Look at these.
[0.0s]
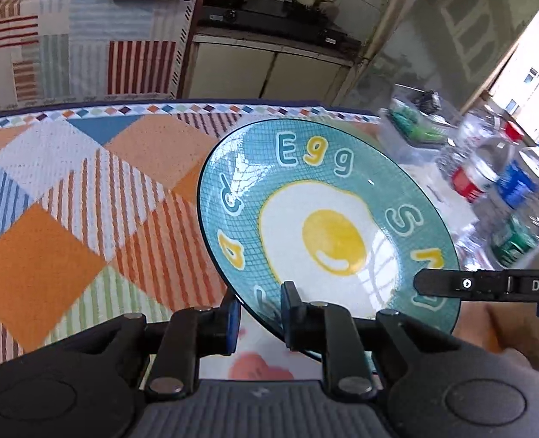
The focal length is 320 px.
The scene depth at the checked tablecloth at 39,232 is 27.9 cm.
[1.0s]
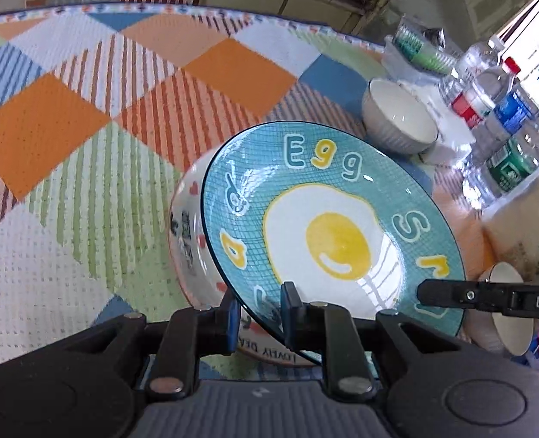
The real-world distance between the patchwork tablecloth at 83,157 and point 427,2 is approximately 214.2 cm.
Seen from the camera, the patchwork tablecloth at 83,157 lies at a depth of 25.4 cm.
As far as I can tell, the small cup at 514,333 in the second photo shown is 27.6 cm from the camera.
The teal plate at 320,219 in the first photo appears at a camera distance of 22.2 cm.
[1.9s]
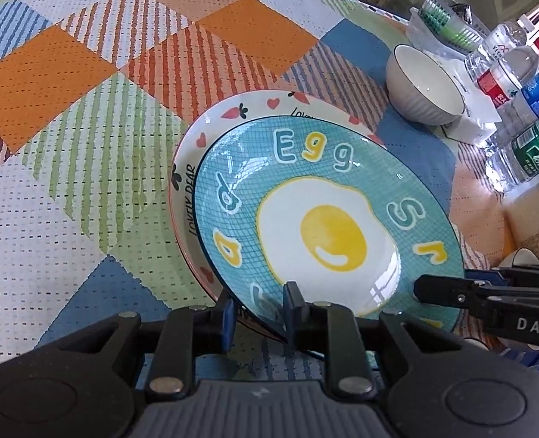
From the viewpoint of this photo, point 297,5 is 40.6 cm away.
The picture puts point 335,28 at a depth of 41.0 cm.
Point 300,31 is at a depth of 37.5 cm.
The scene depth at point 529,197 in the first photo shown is 34.3 cm.
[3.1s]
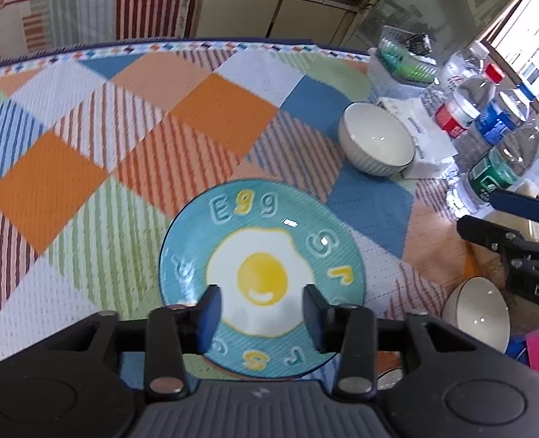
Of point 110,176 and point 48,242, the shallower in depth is point 48,242.
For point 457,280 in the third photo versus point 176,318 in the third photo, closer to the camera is point 176,318 in the third photo.
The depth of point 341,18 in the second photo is 123.1 cm.
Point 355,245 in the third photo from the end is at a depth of 21.4 cm.
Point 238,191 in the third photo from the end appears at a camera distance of 19.3 cm.
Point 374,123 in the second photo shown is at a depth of 37.2 cm.
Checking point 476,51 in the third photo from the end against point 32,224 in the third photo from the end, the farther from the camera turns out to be point 476,51 in the third photo from the end.
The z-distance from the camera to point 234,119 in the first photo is 49.2 cm.
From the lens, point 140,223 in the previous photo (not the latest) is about 21.2 cm away.
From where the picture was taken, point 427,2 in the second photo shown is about 149.3 cm away.
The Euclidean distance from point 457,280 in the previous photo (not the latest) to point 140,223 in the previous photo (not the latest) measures 21.1 cm.
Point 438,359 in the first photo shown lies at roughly 6.4 cm from the camera.
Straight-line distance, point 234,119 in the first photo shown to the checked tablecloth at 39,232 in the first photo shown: 33.3 cm.
